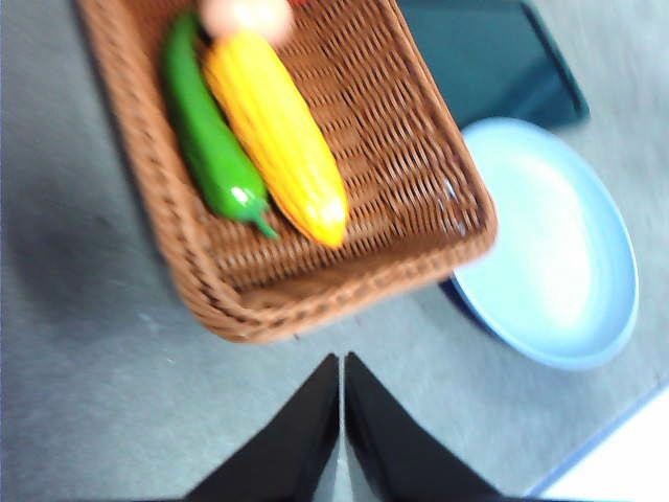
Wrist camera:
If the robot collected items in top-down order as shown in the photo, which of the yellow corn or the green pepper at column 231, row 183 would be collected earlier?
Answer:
the yellow corn
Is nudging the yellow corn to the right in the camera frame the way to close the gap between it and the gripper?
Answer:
yes
